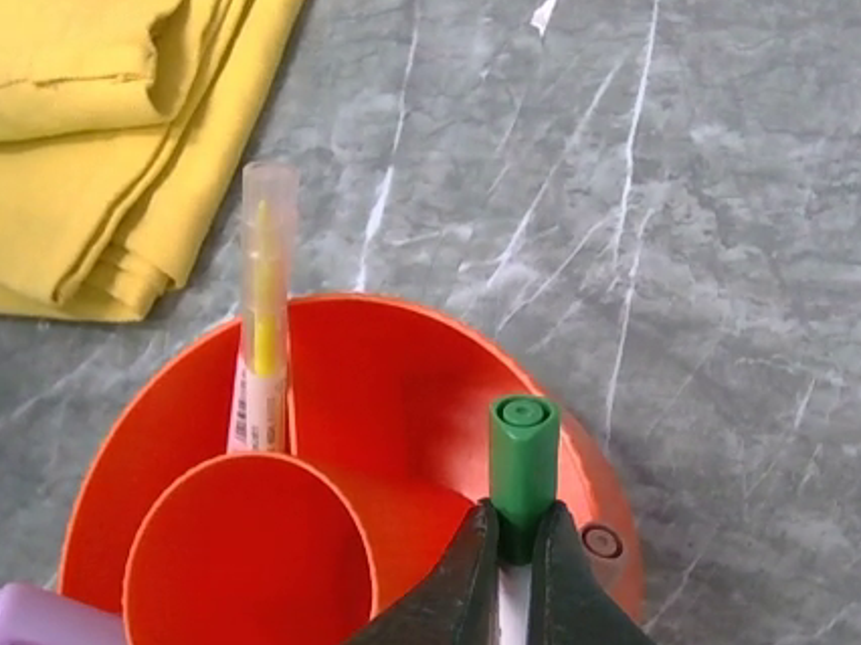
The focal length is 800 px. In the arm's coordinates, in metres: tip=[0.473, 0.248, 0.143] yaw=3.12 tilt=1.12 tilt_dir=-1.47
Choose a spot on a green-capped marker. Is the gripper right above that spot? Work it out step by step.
Green-capped marker: at (522, 455)
Spot straight below the gripper: (629, 567)
Error right in the image ≈ 0.007 m, ignoring height (the point only appears left of the landing spot because of the viewpoint)
Error up in the image ≈ 0.009 m
Image right, in the arm's axes = (cos(yaw), sin(yaw)) = (cos(3.12), sin(3.12)) = (-1.000, 0.022)
Image up, in the arm's axes = (-sin(yaw), cos(yaw)) = (-0.022, -1.000)
Move = error right × image right + error up × image up = 0.007 × (-1.000, 0.022) + 0.009 × (-0.022, -1.000) = (-0.007, -0.009) m
Goal = tip + move = (0.473, 0.248) + (-0.007, -0.009) = (0.466, 0.239) m
Length of the move = √((-0.007)² + (-0.009)²) = 0.011 m
Lined up (within 0.02 m)? 0.011 < 0.02, so yes
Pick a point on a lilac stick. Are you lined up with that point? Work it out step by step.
Lilac stick: at (39, 623)
Spot straight below the gripper: (629, 567)
Error right in the image ≈ -0.123 m
Error up in the image ≈ -0.019 m
Image right, in the arm's axes = (cos(yaw), sin(yaw)) = (cos(3.12), sin(3.12)) = (-1.000, 0.022)
Image up, in the arm's axes = (-sin(yaw), cos(yaw)) = (-0.022, -1.000)
Move = error right × image right + error up × image up = -0.123 × (-1.000, 0.022) + (-0.019) × (-0.022, -1.000) = (0.123, 0.016) m
Goal = tip + move = (0.473, 0.248) + (0.123, 0.016) = (0.596, 0.264) m
Length of the move = √(0.123² + 0.016²) = 0.124 m
Lined up (within 0.02 m)? 0.124 ≥ 0.02, so no
